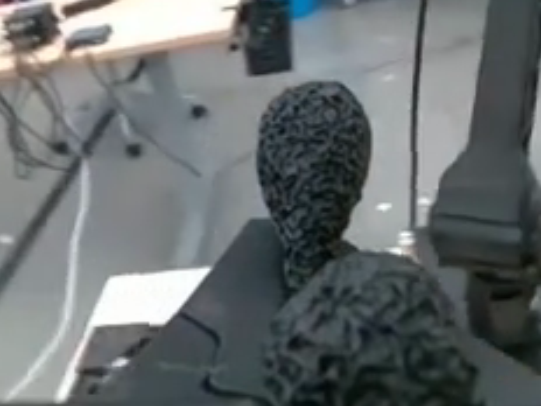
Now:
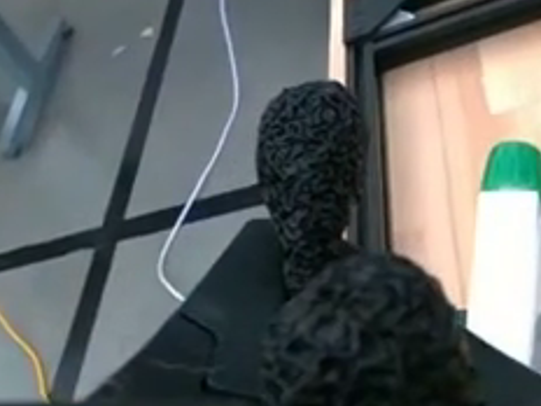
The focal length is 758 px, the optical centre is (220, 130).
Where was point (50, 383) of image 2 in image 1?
out of view
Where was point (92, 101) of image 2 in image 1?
out of view
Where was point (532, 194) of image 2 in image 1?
out of view
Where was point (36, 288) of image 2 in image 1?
out of view
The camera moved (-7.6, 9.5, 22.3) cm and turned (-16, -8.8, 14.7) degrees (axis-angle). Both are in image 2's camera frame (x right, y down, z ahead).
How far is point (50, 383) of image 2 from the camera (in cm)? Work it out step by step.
In image 1: out of view, so can't triangulate
Depth by eye ~ 173.1 cm
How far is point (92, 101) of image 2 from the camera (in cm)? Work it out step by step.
In image 1: out of view, so can't triangulate
Depth by eye ~ 255.4 cm
